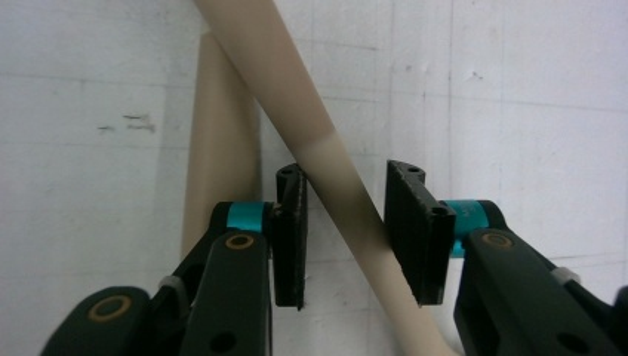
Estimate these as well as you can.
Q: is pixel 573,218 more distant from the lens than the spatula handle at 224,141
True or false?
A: true
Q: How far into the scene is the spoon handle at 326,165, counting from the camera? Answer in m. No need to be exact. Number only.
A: 0.09
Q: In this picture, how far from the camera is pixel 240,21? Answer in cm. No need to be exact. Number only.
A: 8
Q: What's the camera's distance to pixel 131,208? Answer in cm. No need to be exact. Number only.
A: 10
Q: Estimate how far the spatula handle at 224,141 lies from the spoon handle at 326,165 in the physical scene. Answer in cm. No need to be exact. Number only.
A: 3
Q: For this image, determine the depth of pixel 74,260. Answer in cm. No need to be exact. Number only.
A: 10
